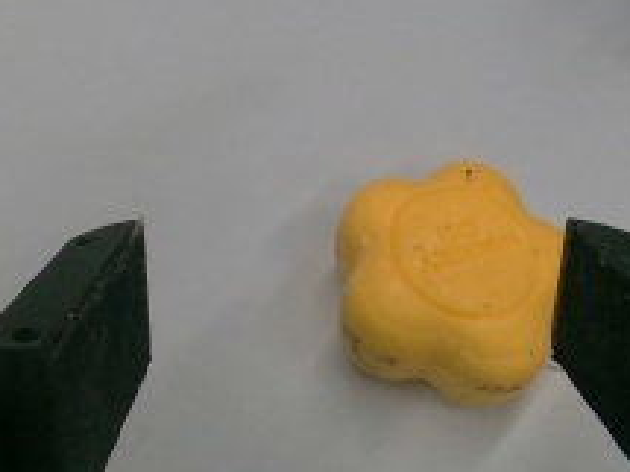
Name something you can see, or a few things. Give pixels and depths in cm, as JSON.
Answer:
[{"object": "yellow flower-shaped soap", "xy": [452, 279], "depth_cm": 15.5}]

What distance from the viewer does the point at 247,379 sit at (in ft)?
0.569

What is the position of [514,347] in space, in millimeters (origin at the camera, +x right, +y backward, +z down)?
(46, -150, 26)

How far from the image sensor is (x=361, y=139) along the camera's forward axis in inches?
8.76

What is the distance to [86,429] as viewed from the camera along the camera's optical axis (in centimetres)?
7.6

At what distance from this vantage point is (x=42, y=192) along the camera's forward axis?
0.656ft

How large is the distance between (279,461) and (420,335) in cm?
4.9

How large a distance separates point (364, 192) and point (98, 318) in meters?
0.104

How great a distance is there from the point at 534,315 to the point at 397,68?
123 millimetres

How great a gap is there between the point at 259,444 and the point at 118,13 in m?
0.176

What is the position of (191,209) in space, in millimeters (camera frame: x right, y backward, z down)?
(-39, -201, -8)

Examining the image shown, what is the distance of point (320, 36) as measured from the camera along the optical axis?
24.9cm

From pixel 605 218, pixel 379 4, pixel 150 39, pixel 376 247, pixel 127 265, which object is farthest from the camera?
pixel 379 4

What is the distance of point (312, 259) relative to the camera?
0.196 metres

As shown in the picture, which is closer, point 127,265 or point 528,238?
point 127,265

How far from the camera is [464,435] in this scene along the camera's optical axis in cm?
17.1

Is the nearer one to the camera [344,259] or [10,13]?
[344,259]

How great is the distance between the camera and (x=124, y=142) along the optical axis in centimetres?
21.3
